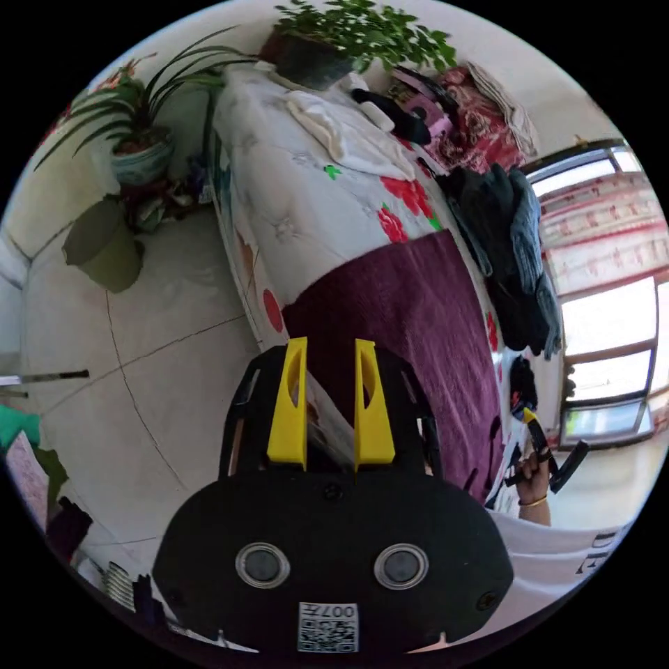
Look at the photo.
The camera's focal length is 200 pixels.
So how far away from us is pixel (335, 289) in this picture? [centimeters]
~23.9 cm
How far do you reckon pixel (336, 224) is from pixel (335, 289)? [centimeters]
~10.1 cm
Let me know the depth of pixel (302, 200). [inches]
~9.1 in
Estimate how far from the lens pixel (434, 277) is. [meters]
~0.365 m
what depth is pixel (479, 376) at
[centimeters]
~44.2 cm
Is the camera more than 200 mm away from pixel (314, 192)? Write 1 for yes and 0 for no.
1
